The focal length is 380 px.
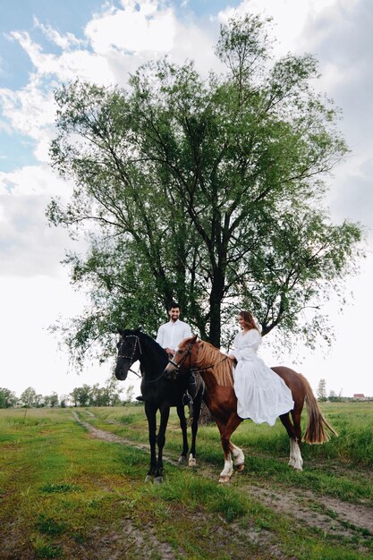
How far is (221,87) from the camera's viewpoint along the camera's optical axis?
1586 cm

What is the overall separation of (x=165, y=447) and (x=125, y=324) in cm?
561

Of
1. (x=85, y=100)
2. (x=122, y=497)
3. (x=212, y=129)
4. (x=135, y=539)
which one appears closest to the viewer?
(x=135, y=539)

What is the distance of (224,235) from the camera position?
18266 mm

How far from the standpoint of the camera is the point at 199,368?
846 cm

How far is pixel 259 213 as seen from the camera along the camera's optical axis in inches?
680

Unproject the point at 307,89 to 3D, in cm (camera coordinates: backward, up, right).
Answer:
(-1950, 971, 614)

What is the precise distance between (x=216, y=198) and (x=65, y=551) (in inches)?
578

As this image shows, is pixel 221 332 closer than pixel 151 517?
No

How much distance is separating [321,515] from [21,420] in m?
28.5

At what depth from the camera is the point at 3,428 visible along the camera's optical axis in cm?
2256

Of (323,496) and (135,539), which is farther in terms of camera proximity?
(323,496)

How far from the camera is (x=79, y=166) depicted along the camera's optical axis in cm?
2003

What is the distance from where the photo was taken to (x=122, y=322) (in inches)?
651

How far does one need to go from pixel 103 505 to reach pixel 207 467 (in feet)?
12.8

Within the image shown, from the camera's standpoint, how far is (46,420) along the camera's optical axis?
3183cm

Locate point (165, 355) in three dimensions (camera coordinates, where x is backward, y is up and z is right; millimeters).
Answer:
(-8758, -1726, -470)

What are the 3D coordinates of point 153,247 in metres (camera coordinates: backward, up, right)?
(-17.11, 1.46, -1.48)

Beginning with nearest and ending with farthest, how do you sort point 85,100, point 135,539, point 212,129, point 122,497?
point 135,539
point 122,497
point 212,129
point 85,100

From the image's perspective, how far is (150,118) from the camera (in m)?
17.0

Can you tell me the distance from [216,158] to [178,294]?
6.26m

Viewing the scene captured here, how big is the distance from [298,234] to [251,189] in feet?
9.71

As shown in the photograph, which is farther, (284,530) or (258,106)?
(258,106)
